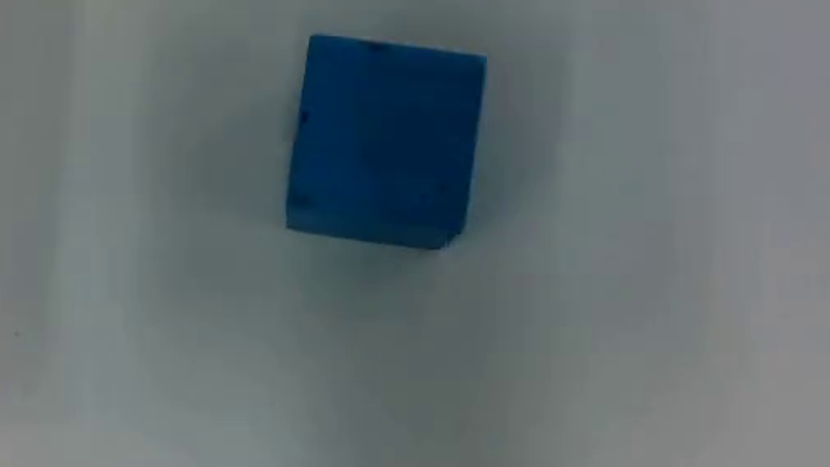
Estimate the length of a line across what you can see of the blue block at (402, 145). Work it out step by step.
Real size ~ 4.9 cm
Edge pixels: (296, 131), (474, 155)
Size in the image = sqrt((474 - 296)**2 + (155 - 131)**2) = 180 px
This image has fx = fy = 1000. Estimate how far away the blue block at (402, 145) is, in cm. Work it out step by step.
Depth = focal length * real size / size in the image = 1000 * 4.9 / 180 = 27.2 cm
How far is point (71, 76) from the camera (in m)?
0.328
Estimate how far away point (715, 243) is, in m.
0.323
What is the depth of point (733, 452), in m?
0.319
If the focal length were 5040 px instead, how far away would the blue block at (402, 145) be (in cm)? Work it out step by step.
Depth = focal length * real size / size in the image = 5040 * 4.9 / 180 = 137.2 cm
